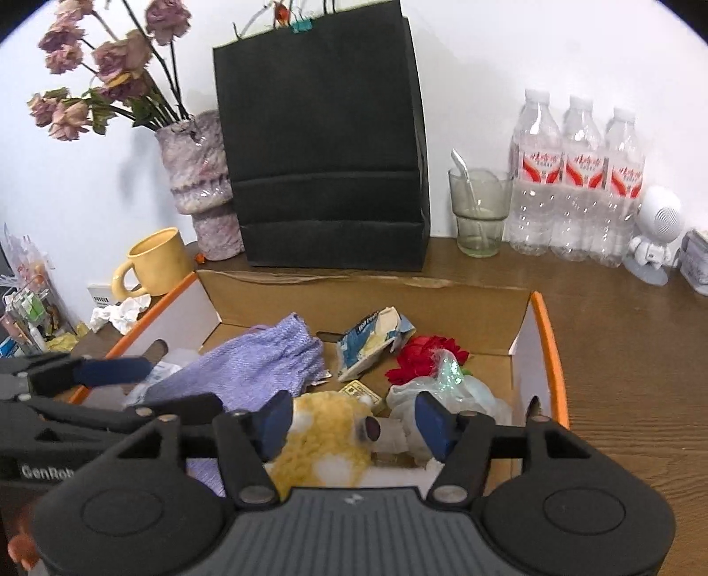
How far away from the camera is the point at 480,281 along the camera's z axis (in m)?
0.38

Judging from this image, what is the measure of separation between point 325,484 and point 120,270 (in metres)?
0.45

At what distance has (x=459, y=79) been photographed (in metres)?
0.33

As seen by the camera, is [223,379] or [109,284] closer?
[223,379]

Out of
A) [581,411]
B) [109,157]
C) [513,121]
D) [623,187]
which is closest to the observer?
[581,411]

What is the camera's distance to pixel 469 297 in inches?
9.67

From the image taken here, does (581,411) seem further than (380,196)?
No

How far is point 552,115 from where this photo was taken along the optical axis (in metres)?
0.31

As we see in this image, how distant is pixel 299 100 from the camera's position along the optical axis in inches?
12.41

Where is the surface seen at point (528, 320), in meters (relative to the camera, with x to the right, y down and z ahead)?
(0.132, 0.001, 0.226)

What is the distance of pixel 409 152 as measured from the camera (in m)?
0.32

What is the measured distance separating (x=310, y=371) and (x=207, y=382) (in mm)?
80

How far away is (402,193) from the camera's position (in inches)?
13.73

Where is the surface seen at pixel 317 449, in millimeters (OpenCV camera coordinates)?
(-19, 69, 164)

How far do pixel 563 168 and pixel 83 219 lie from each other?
3.986 feet

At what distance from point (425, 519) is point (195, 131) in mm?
498

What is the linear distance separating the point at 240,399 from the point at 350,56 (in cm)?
34.9

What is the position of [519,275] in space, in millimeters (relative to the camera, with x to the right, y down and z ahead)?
(206, -54, 373)

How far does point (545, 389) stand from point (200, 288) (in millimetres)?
331

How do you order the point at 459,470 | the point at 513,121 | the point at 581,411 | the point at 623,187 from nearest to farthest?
the point at 459,470 < the point at 581,411 < the point at 623,187 < the point at 513,121

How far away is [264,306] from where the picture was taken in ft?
1.06

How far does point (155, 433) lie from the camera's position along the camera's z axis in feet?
0.24

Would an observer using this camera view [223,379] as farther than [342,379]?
No
